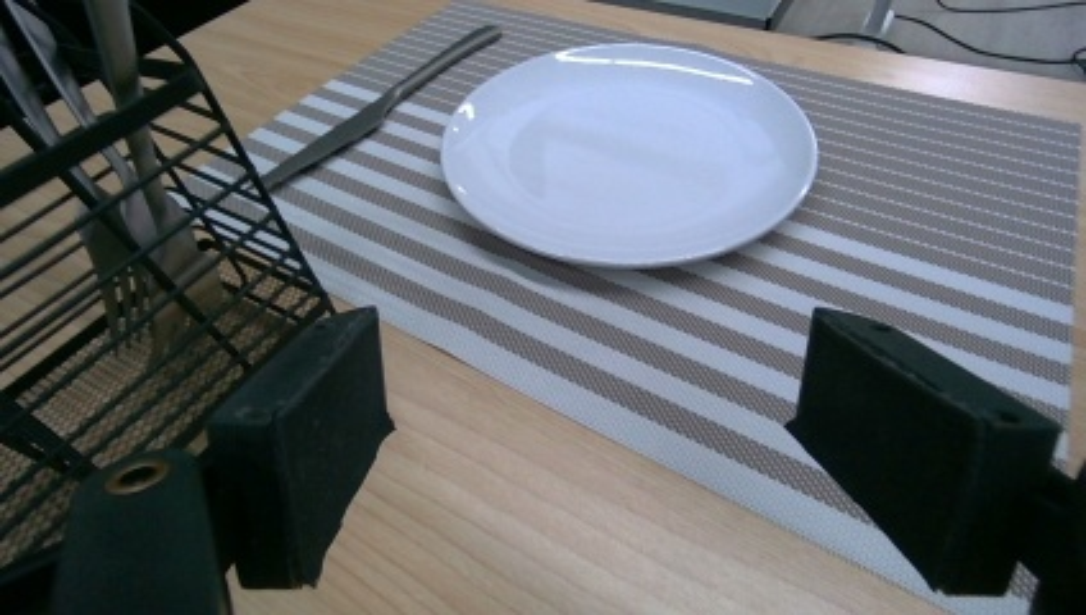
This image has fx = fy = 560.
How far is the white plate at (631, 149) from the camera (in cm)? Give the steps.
True size ≈ 19.6 cm
Edges: (441, 156), (815, 156)
Apparent size = 815 − 441 = 374 px
Depth = focal length × true size / apparent size = 560 × 19.6 / 374 = 29.3 cm
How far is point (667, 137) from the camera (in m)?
0.323
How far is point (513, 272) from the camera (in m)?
0.270
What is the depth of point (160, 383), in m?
0.245
